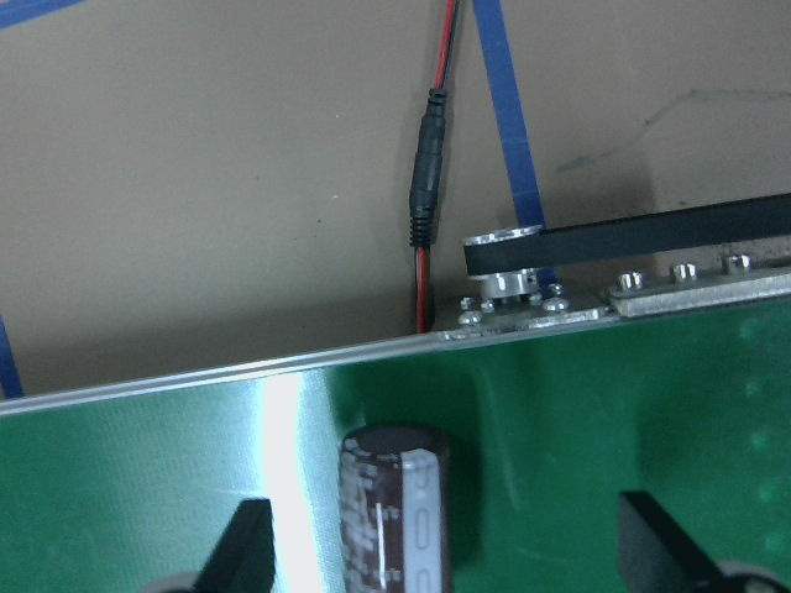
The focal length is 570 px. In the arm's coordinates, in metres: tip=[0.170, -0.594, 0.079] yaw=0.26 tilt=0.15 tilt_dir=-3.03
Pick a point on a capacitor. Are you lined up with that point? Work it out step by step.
Capacitor: pixel (393, 463)
Where the gripper would land: (441, 507)
Gap right in the image ≈ -0.012 m
Gap up in the image ≈ 0.016 m
Image right, in the arm's axes = (cos(yaw), sin(yaw)) = (cos(0.26), sin(0.26)) = (0.966, 0.257)
Image up, in the arm's axes = (-sin(yaw), cos(yaw)) = (-0.257, 0.966)
Move = gap right × image right + gap up × image up = -0.012 × (0.966, 0.257) + 0.016 × (-0.257, 0.966) = (-0.016, 0.012) m
New position = tip + move = (0.170, -0.594) + (-0.016, 0.012) = (0.154, -0.582) m
Distance to move = √((-0.016)² + 0.012²) = 0.02000 m
Lined up (within 0.02 m)? 0.02000 ≥ 0.02, so no
